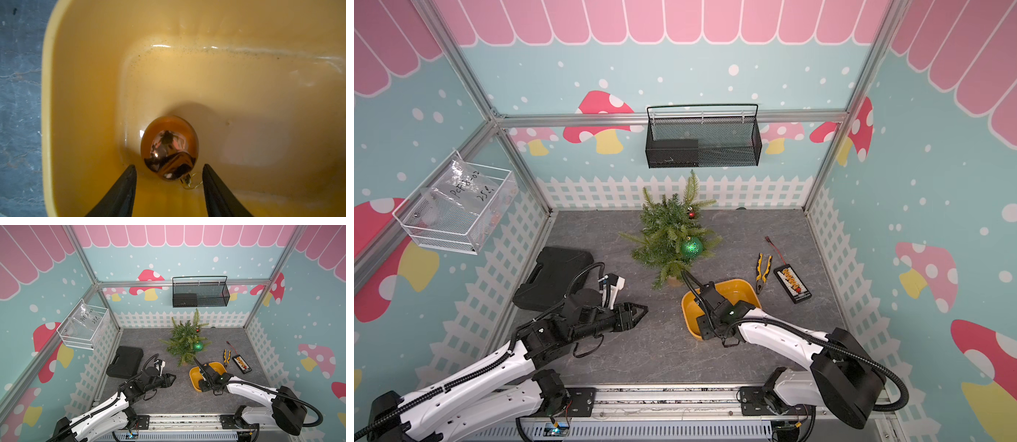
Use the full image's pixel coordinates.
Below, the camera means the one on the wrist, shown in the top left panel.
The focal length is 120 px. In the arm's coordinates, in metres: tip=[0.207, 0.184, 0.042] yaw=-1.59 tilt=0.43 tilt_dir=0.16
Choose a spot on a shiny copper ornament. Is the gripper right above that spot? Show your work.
Shiny copper ornament: at (169, 148)
Where the gripper would land: (171, 174)
Error right in the image ~ 0.000 m
Error up in the image ~ 0.023 m
Image right, in the arm's axes = (cos(yaw), sin(yaw)) = (cos(-1.59), sin(-1.59)) = (-0.019, -1.000)
Image up, in the arm's axes = (-sin(yaw), cos(yaw)) = (1.000, -0.019)
Move = error right * image right + error up * image up = 0.000 * (-0.019, -1.000) + 0.023 * (1.000, -0.019) = (0.023, 0.000) m
Goal = tip + move = (0.207, 0.184) + (0.023, 0.000) = (0.230, 0.184) m
Distance to move = sqrt(0.023**2 + 0.000**2) = 0.023 m
Lined up (within 0.02 m)? 0.023 >= 0.02, so no
